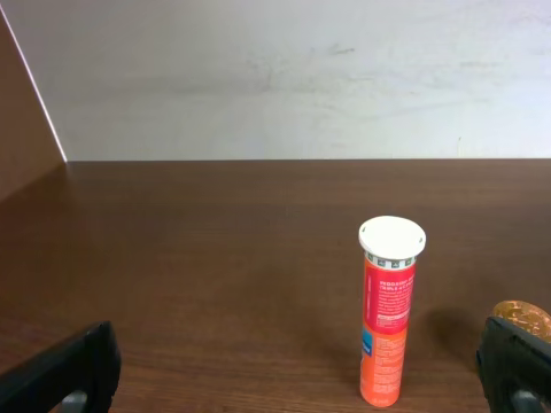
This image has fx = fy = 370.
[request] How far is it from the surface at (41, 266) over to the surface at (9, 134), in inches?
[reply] 12.2 in or so.
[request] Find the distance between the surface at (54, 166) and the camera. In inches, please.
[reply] The depth is 28.2 in.
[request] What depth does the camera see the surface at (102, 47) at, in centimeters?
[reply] It's 61.3 cm away.
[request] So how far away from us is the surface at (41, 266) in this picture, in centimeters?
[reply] Estimated at 44.3 cm.
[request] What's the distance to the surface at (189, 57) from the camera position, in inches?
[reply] Somewhere near 23.3 in.
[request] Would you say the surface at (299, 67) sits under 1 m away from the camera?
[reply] Yep
